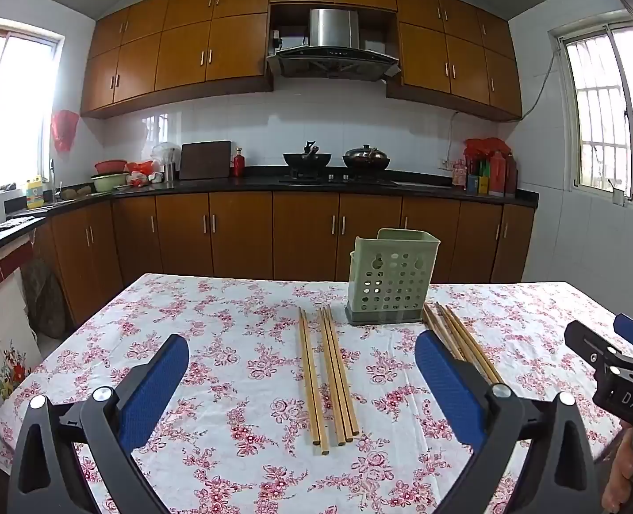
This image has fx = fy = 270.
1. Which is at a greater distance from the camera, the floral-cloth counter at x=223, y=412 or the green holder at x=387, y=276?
The green holder.
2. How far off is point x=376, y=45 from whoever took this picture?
About 165.5 centimetres.
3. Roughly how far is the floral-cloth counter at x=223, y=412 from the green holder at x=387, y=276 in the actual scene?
About 28.4 centimetres.
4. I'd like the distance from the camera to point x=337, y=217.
About 152.6 centimetres.
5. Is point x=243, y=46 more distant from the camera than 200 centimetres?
No.
